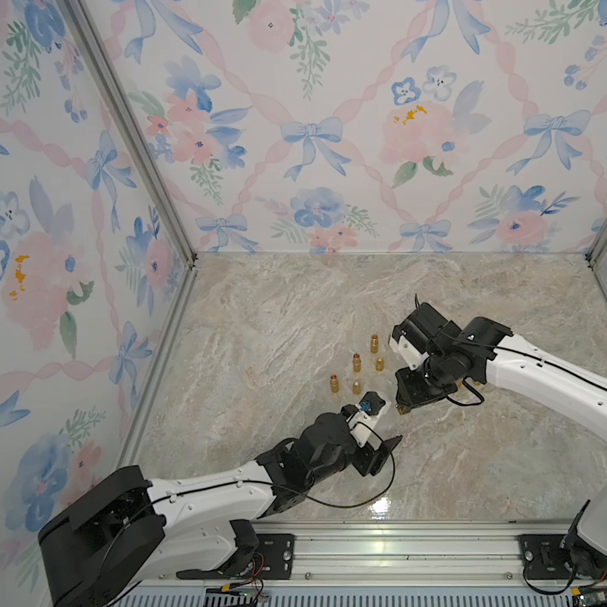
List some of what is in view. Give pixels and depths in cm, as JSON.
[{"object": "aluminium front rail frame", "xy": [509, 571], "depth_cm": 74.1}]
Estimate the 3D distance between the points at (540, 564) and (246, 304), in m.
0.86
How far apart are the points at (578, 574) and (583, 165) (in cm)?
88.0
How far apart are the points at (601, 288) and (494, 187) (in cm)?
44.8
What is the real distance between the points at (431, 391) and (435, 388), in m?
0.01
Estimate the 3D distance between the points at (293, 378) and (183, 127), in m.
0.63
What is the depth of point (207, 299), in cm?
113.9
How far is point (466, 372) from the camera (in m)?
0.57
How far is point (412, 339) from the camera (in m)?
0.66
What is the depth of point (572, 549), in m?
0.67
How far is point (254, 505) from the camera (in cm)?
57.8
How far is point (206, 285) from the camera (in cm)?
117.1
